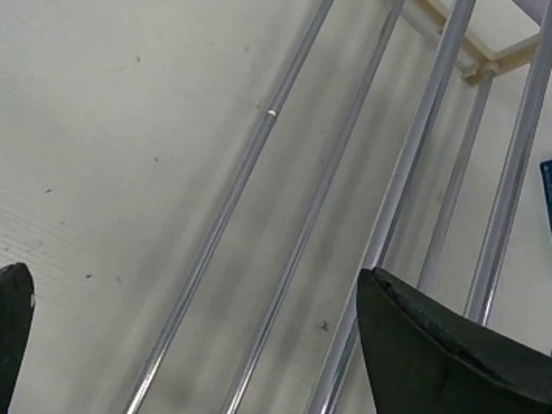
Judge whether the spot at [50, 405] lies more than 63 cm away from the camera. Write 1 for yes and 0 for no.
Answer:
0
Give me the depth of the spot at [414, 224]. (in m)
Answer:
0.520 m
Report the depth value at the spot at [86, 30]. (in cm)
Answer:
38.8 cm
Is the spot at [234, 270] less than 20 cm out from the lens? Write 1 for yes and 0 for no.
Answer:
0
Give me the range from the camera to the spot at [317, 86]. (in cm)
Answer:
48.8 cm
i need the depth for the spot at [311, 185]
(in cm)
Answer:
46.6 cm
